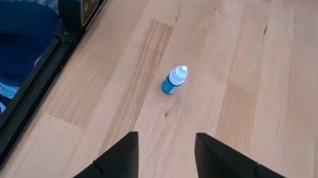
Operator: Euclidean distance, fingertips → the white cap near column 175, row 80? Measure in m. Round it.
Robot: 0.17 m
